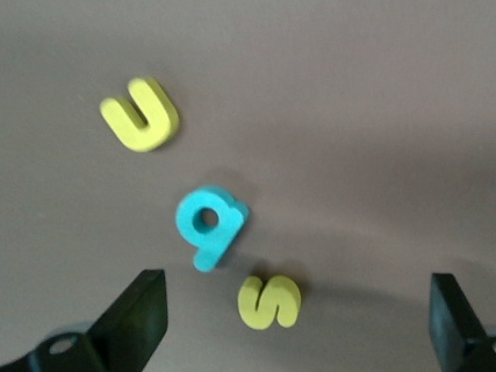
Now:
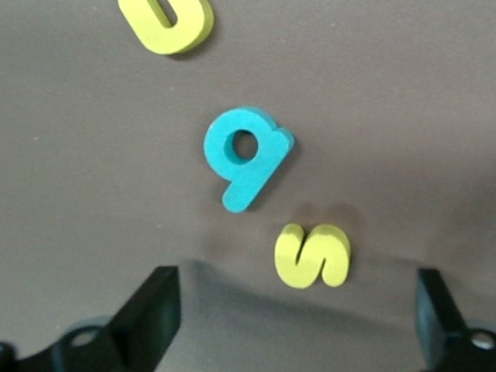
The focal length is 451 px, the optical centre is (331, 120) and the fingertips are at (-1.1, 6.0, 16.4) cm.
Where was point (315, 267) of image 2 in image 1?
[271, 312]
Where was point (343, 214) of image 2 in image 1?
[294, 267]
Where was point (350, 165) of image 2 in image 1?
[296, 228]
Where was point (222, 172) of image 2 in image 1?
[191, 241]
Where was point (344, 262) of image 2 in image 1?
[294, 307]
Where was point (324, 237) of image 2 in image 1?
[276, 289]
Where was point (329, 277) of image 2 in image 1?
[283, 319]
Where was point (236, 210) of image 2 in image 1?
[204, 270]
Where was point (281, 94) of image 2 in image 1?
[237, 175]
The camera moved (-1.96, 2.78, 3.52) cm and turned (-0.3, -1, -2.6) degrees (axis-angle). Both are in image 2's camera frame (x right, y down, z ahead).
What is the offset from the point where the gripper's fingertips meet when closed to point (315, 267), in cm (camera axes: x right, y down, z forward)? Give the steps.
Same point in image 1: (271, 312)
Lens distortion: small
Without the rotation = (271, 312) rotated by (0.3, 1, 2.6) degrees = (271, 306)
Disparity in x = 271 - 315 = -44 px
Pixels from centre = 271 - 331 = -60 px
Depth = (focal length · move right - pixels from centre · move ahead) / disparity = (451 · (-1.96) - (-60) · 3.52) / (-44) = (-883.96 - (-211.2)) / (-44) = -672.76 / (-44) = 15.3 cm
Right of the camera = (x - centre x) · depth / focal length = (315 - 331) · 15.3 / 451 = -0.5 cm
Down from the camera = (y - centre y) · depth / focal length = (267 - 120) · 15.3 / 451 = 5.0 cm
From the fingertips = (right, down, depth) - fingertips = (-0.5, 5.0, 15.3) - (-1.1, 6.0, 16.4) = (0.6, -1.0, -1.1) cm
Between the fingers? maybe
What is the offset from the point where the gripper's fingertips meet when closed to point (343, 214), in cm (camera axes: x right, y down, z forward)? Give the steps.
Same point in image 1: (294, 267)
Lens distortion: small
Without the rotation = (294, 267) rotated by (0.3, 1, 2.6) degrees = (295, 263)
Disparity in y = 263 - 214 = 49 px
Pixels from centre = 263 - 120 = 143 px
Depth = (focal length · move down - pixels from centre · move ahead) / disparity = (451 · 2.78 - 143 · 3.52) / 49 = (1253.78 - 503.36) / 49 = 750.42 / 49 = 15.3 cm
Right of the camera = (x - centre x) · depth / focal length = (343 - 331) · 15.3 / 451 = 0.4 cm
Down from the camera = (y - centre y) · depth / focal length = (214 - 120) · 15.3 / 451 = 3.2 cm
From the fingertips = (right, down, depth) - fingertips = (0.4, 3.2, 15.3) - (-1.1, 6.0, 16.4) = (1.5, -2.8, -1.1) cm
Between the fingers? no
